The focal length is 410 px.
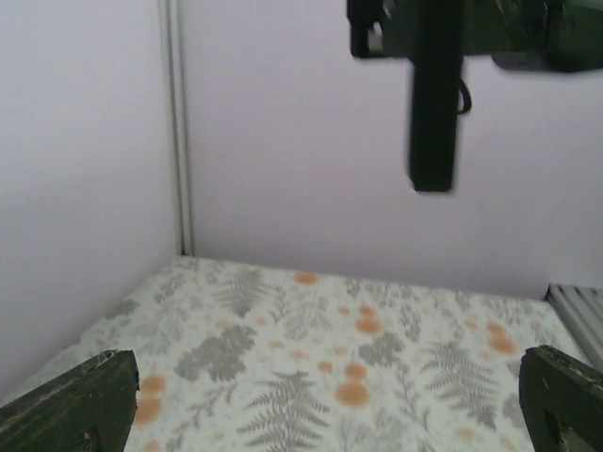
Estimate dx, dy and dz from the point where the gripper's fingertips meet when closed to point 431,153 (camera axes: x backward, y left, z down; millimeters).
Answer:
(-15, -30, -54)

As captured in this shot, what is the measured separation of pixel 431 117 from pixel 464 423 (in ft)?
1.476

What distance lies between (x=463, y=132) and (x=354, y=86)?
0.202 m

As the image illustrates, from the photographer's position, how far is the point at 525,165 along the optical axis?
685mm

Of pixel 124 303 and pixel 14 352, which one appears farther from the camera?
pixel 124 303

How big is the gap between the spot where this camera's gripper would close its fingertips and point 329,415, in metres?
0.406

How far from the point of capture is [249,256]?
33.46 inches

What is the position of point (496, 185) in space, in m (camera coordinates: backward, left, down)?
(-0.706, -0.345, -0.071)

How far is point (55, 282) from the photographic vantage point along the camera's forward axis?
1.760 ft

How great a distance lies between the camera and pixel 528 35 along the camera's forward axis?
17.8cm

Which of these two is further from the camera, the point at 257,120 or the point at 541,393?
the point at 257,120

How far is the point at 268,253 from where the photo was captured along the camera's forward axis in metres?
0.838

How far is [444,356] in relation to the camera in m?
0.556

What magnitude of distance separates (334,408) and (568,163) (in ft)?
1.842

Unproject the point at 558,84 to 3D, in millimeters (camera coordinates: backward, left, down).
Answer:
(-633, -414, -228)

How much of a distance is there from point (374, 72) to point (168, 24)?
367 millimetres

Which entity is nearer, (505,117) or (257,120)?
(505,117)

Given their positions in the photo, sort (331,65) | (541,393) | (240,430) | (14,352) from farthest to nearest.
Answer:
(331,65), (14,352), (240,430), (541,393)

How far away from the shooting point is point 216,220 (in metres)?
0.841

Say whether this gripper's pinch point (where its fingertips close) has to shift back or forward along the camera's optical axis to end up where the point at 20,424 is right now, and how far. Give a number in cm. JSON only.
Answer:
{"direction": "back", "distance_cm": 3.1}

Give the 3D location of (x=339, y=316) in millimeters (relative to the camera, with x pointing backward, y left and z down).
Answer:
(-643, -61, 143)

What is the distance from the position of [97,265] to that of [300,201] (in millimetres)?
362

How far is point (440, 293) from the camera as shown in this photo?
0.717 metres

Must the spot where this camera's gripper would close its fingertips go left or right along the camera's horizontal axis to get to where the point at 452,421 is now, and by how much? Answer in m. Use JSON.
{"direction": "right", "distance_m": 0.166}

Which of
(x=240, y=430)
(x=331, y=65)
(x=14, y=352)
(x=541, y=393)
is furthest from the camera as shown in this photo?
(x=331, y=65)

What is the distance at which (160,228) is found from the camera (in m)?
0.774

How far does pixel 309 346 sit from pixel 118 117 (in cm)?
44.3
